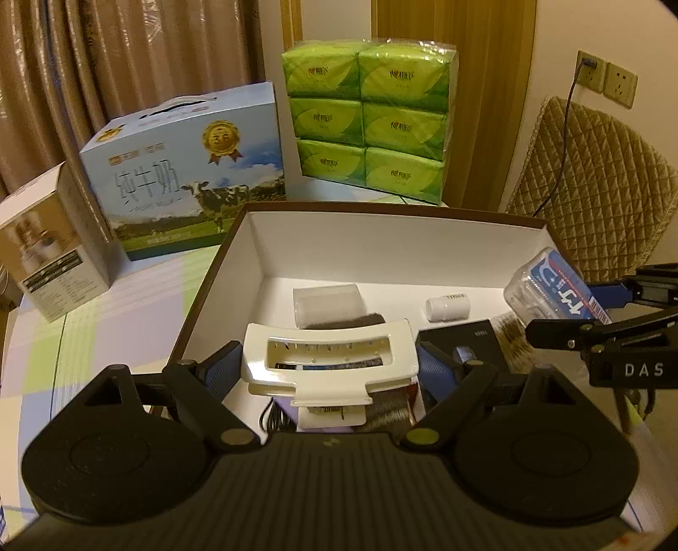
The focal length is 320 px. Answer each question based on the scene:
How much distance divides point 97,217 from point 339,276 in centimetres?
39.1

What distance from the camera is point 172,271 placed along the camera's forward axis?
1.362 feet

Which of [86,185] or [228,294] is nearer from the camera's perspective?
[228,294]

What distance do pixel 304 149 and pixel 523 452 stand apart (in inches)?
21.80

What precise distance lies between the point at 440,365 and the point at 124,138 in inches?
15.86

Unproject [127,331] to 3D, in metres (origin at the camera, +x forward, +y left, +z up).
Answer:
(0.342, 0.263, -0.079)

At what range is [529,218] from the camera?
0.955 ft

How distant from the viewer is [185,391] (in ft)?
0.252

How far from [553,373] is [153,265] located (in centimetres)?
48.6

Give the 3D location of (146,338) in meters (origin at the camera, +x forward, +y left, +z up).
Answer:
(0.336, 0.228, -0.085)

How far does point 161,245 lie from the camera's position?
426mm

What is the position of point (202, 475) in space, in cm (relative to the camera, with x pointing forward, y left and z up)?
(4.6, 2.4, -3.9)

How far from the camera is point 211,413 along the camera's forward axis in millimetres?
68

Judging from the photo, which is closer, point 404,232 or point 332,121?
point 404,232

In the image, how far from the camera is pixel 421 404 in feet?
0.824

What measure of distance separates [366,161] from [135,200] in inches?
14.20

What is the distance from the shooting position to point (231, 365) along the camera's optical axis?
127 mm

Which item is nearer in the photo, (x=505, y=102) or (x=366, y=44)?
(x=366, y=44)

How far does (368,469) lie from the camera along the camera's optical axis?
5.1cm

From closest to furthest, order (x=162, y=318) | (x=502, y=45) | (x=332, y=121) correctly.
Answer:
(x=162, y=318) → (x=332, y=121) → (x=502, y=45)

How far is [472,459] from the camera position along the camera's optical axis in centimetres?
5.0

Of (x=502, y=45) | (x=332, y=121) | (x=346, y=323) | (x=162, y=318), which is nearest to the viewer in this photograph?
(x=346, y=323)

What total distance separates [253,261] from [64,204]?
0.875 ft
